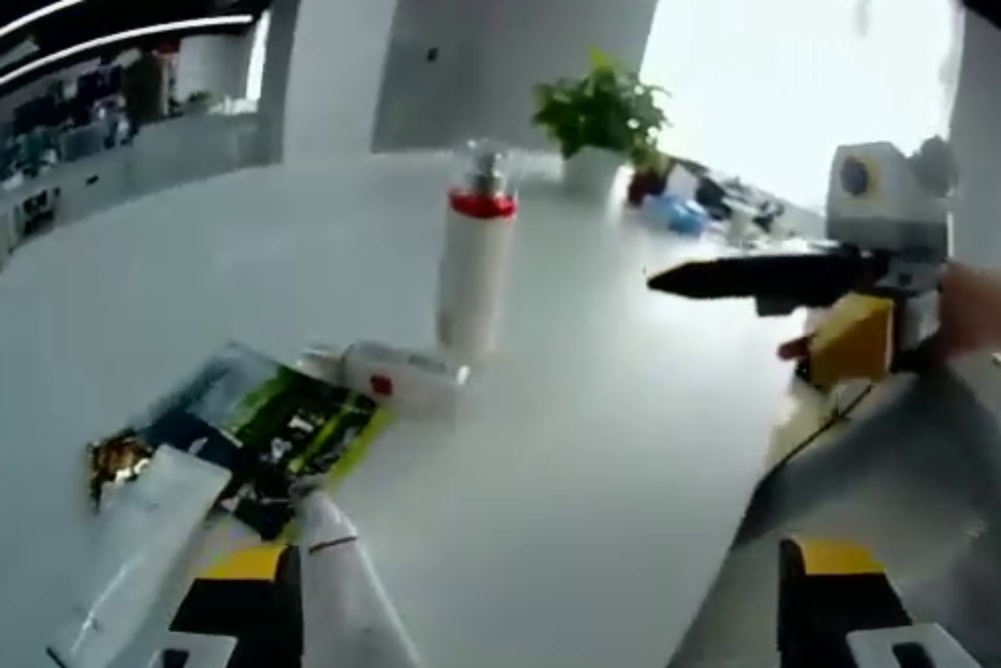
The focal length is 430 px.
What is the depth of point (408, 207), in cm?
64.7
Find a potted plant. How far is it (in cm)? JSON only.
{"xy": [602, 117], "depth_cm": 86.6}
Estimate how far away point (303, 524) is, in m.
0.172
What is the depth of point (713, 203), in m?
1.091
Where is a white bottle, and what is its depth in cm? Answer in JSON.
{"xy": [482, 211], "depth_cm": 25.7}
